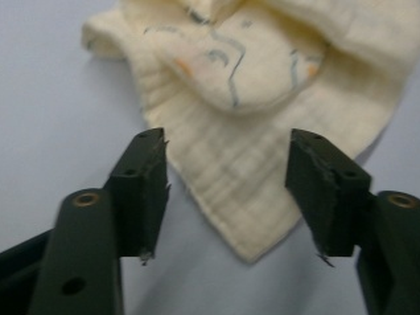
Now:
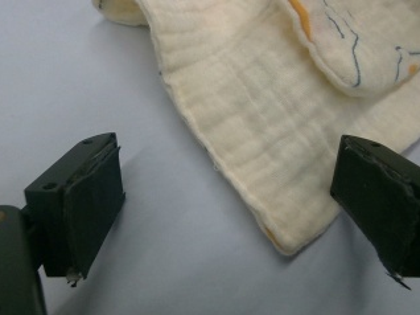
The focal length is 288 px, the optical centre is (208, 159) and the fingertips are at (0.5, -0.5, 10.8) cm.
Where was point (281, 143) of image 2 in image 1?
[238, 162]
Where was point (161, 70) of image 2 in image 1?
[142, 107]
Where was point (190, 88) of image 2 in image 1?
[164, 121]
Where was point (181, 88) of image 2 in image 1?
[158, 122]
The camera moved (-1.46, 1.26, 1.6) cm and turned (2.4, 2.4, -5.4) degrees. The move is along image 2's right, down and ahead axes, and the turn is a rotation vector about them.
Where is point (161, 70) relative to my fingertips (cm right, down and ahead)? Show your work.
In image 1: (142, 107)
Lens distortion: small
Corrected for the turn = (142, 107) rotated by (-2.4, -2.4, 5.4) degrees = (134, 112)
Parallax in y = 112 - 70 = 42 px
Pixels from centre = 112 - 159 = -47 px
Depth = (focal length · move down - pixels from centre · move ahead) / parallax = (288 · 1.26 - (-47) · 1.6) / 42 = (362.88 - (-75.2)) / 42 = 438.08 / 42 = 10.4 cm
Right of the camera = (x - centre x) · depth / focal length = (161 - 208) · 10.4 / 288 = -1.7 cm
Down from the camera = (y - centre y) · depth / focal length = (70 - 159) · 10.4 / 288 = -3.2 cm
From the fingertips = (right, down, depth) - fingertips = (-1.7, -3.2, 10.4) - (0.5, -0.5, 10.8) = (-2.2, -2.7, -0.4) cm
Between the fingers? no
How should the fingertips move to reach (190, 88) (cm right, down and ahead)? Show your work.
In image 1: (164, 121)
Lens distortion: small
Corrected for the turn = (164, 121) rotated by (-2.4, -2.4, 5.4) degrees = (155, 128)
Parallax in y = 128 - 88 = 40 px
Pixels from centre = 128 - 159 = -31 px
Depth = (focal length · move down - pixels from centre · move ahead) / parallax = (288 · 1.26 - (-31) · 1.6) / 40 = (362.88 - (-49.6)) / 40 = 412.48 / 40 = 10.3 cm
Right of the camera = (x - centre x) · depth / focal length = (190 - 208) · 10.3 / 288 = -0.6 cm
Down from the camera = (y - centre y) · depth / focal length = (88 - 159) · 10.3 / 288 = -2.5 cm
From the fingertips = (right, down, depth) - fingertips = (-0.6, -2.5, 10.3) - (0.5, -0.5, 10.8) = (-1.1, -2.0, -0.5) cm
Between the fingers? no
